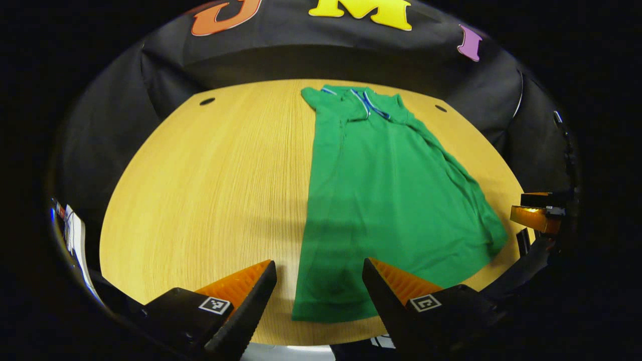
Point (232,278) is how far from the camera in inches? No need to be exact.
3 in.
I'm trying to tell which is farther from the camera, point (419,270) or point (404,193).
Point (404,193).
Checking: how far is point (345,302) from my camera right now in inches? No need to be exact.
5 in.
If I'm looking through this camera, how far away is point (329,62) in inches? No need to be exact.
15 in.
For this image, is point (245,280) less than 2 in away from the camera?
No.
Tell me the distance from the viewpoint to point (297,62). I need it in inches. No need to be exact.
14 in.
